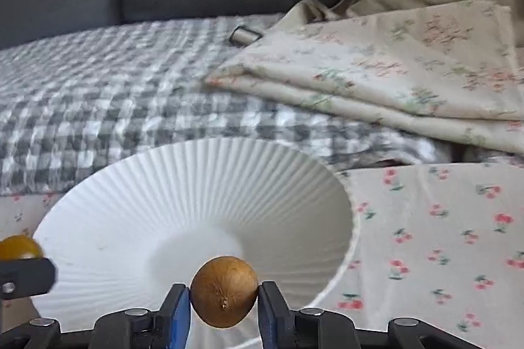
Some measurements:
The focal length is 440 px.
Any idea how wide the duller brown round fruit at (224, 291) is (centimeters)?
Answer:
2.4 cm
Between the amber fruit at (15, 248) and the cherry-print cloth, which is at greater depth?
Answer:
the cherry-print cloth
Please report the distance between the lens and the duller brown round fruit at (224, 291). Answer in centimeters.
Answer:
13.5 cm
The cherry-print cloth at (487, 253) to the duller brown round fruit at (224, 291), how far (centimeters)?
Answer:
20.7 cm
